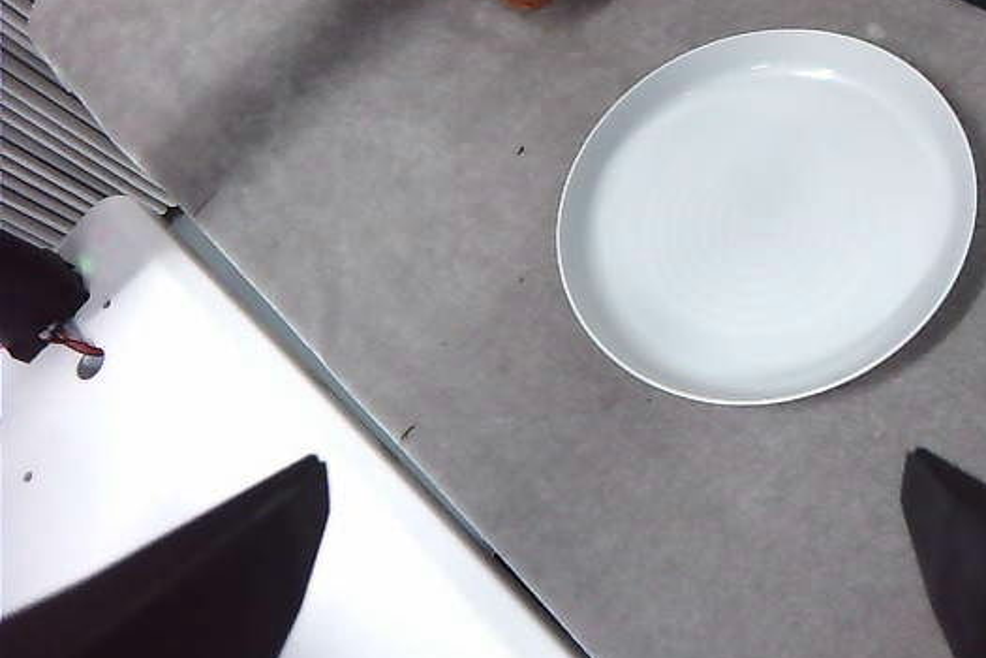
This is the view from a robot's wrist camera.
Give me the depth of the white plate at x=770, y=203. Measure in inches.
15.3in
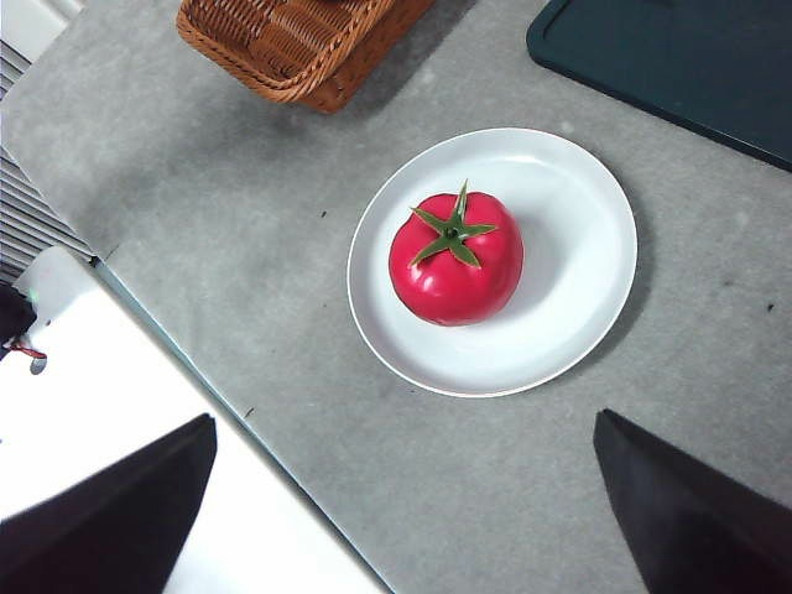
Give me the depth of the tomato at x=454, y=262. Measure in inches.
12.1in
